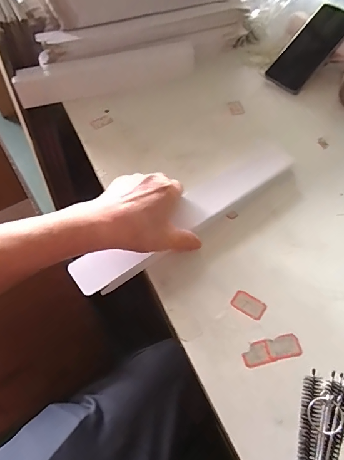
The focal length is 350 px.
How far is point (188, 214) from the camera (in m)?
0.444
